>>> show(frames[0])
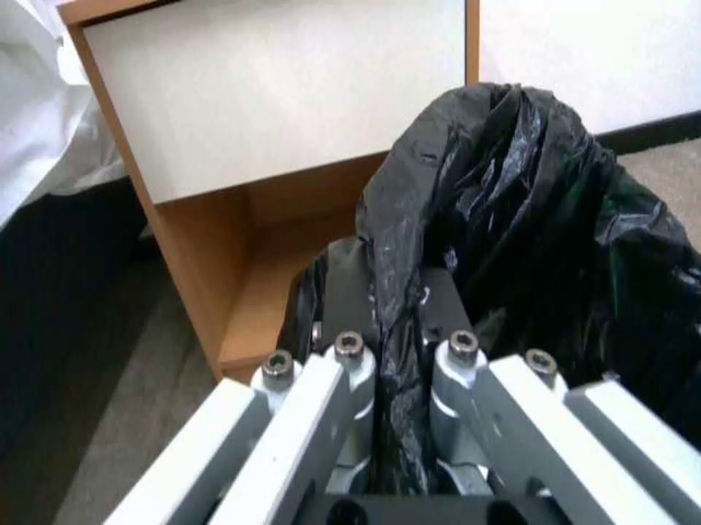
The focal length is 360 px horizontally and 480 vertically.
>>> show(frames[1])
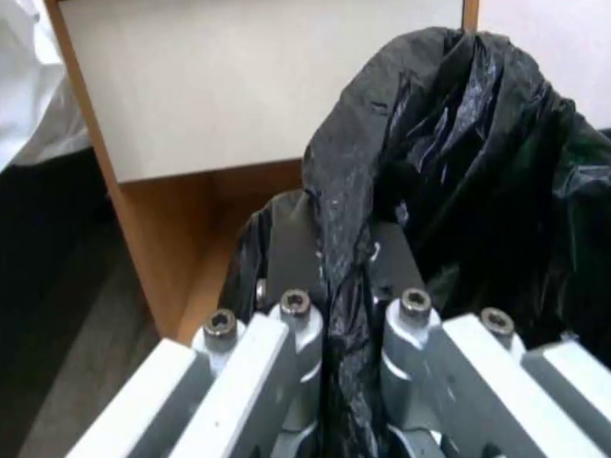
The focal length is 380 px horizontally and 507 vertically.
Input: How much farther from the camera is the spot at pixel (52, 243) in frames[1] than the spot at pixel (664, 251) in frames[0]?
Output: 287 mm
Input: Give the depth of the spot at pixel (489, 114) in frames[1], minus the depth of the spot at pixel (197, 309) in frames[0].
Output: -328 mm
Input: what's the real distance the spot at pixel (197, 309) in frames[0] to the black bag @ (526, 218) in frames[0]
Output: Roughly 443 mm
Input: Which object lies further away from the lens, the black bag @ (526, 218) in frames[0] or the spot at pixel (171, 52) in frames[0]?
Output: The spot at pixel (171, 52) in frames[0]
